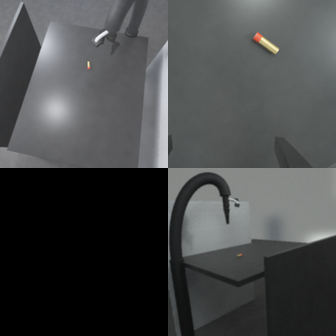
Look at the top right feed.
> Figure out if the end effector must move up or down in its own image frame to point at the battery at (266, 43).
up
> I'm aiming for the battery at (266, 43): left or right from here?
right
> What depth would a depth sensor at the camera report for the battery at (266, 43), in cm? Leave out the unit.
30.3
